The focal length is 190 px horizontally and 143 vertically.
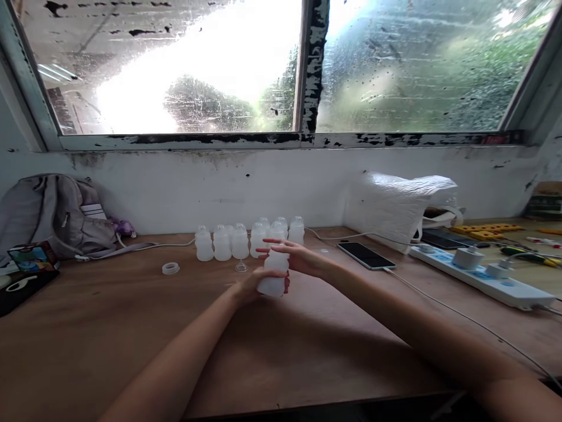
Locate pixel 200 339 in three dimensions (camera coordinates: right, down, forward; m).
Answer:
(-0.116, 0.245, 0.248)

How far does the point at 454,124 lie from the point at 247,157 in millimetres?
887

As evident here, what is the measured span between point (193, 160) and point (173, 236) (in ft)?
1.292

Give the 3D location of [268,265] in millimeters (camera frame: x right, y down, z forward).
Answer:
(-26, 141, 368)

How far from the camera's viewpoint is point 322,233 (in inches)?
31.09

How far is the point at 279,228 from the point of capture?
560mm

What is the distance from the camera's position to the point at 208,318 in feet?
0.875

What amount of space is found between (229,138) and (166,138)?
22.6 cm

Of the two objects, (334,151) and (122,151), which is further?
(334,151)

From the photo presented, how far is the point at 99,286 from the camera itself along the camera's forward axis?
35.6 cm

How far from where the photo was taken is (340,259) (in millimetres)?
576

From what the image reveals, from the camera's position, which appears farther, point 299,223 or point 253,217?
point 253,217

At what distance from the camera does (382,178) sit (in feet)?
2.409

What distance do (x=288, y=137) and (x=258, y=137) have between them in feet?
0.367

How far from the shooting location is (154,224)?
67.9 cm

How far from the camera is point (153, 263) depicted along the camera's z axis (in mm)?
469

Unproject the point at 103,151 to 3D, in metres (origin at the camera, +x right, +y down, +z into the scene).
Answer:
(-0.616, -0.276, 0.534)

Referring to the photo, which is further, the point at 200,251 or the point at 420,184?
the point at 420,184

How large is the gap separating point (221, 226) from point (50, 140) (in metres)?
0.725

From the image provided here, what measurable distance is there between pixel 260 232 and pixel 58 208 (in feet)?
2.163

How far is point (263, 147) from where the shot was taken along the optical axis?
0.695m
